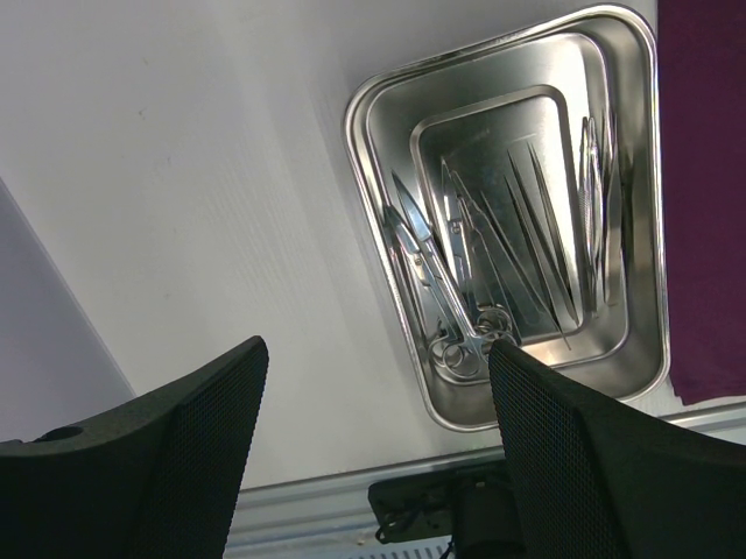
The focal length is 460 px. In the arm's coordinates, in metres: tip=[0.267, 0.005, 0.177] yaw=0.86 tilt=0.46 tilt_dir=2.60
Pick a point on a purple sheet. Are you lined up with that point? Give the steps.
Purple sheet: at (701, 32)
Going straight down, the gripper lands at: (399, 216)
Gap right in the image ≈ 0.161 m
Gap up in the image ≈ 0.107 m
Image right, in the arm's axes = (cos(yaw), sin(yaw)) = (cos(0.86), sin(0.86)) = (0.652, 0.758)
Image up, in the arm's axes = (-sin(yaw), cos(yaw)) = (-0.758, 0.652)
Move = gap right * image right + gap up * image up = 0.161 * (0.652, 0.758) + 0.107 * (-0.758, 0.652) = (0.024, 0.192) m
New position = tip + move = (0.267, 0.005) + (0.024, 0.192) = (0.291, 0.197) m
Length of the move = sqrt(0.024^2 + 0.192^2) = 0.193 m
Lined up (within 0.02 m)? 0.193 >= 0.02, so no
